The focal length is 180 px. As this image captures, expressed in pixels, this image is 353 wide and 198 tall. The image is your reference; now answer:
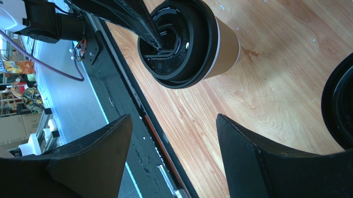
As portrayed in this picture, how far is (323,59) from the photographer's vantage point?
0.583 ft

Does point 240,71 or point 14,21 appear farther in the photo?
point 14,21

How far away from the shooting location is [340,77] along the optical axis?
116 millimetres

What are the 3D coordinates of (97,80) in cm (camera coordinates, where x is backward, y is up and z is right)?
(-47.0, 4.8, -20.5)

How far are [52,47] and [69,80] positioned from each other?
187 mm

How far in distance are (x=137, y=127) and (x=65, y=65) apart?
406 millimetres

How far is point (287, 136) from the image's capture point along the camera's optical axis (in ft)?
0.678

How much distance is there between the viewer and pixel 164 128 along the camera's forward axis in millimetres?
337

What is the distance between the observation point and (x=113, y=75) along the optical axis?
423 mm

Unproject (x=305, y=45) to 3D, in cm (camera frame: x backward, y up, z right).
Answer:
(-18.5, 5.6, 13.8)

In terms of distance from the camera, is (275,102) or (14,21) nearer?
(275,102)

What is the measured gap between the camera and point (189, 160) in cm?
30.7

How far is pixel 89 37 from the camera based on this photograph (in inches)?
18.07

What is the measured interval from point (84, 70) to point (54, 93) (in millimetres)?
303

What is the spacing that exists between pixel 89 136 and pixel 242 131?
0.277 feet

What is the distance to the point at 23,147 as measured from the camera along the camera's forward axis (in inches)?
33.95

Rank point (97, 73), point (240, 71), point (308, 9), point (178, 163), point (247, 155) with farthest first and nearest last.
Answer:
1. point (97, 73)
2. point (178, 163)
3. point (240, 71)
4. point (308, 9)
5. point (247, 155)
